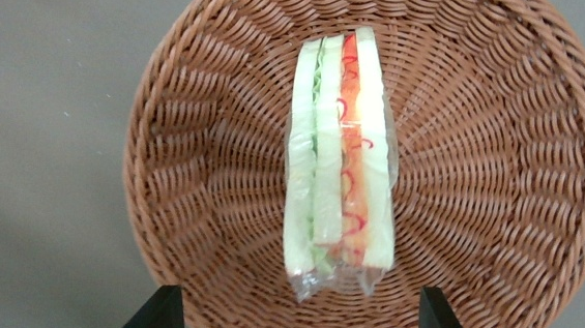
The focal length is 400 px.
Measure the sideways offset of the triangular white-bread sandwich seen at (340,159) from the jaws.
1.5 cm right
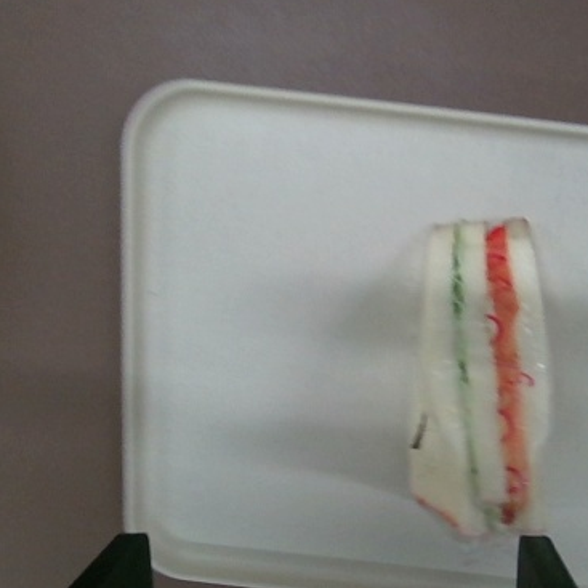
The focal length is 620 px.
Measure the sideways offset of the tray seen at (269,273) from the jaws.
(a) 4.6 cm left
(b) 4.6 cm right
a
